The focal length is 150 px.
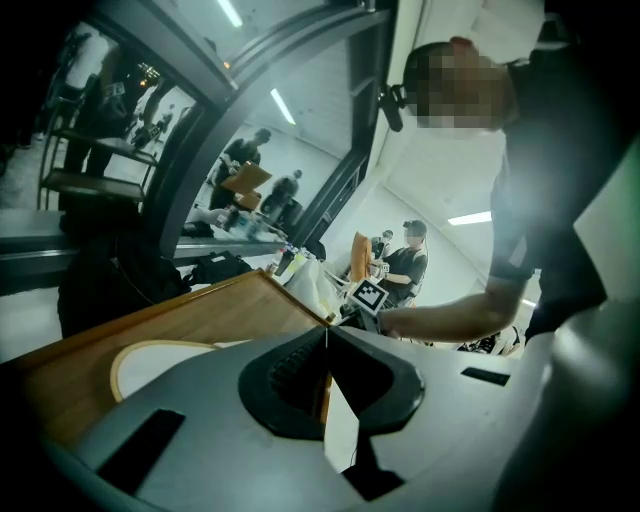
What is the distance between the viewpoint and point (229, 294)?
10.95 inches

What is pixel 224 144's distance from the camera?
0.36 metres

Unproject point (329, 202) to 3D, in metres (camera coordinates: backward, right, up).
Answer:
(-2.027, 0.088, 0.722)

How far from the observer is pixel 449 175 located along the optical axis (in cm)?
194.0

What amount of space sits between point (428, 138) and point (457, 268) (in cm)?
358.4

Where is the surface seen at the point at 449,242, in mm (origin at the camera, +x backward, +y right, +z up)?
(-3451, 3474, 331)

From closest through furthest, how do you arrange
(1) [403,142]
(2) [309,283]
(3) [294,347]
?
1. (3) [294,347]
2. (2) [309,283]
3. (1) [403,142]

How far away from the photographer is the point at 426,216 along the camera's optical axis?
344.4 cm

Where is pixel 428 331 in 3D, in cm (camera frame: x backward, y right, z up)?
(-25.3, 21.5, -15.8)

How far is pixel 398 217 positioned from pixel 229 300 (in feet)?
13.34

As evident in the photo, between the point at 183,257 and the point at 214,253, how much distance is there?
166 millimetres

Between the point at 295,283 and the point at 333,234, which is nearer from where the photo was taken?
the point at 295,283

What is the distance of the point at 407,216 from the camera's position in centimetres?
355.4

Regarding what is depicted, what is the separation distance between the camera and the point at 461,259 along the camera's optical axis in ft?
11.24

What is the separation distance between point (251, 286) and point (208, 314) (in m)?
0.14

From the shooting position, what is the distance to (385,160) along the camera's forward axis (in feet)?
8.10

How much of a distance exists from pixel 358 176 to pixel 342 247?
177.6 cm

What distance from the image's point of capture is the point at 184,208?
1.245 feet

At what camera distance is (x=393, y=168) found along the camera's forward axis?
9.558ft

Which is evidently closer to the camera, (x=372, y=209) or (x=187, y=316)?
(x=187, y=316)

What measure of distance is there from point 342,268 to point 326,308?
2.48 meters

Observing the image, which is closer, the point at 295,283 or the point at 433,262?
the point at 295,283

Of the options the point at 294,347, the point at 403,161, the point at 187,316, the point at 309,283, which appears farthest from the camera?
the point at 403,161
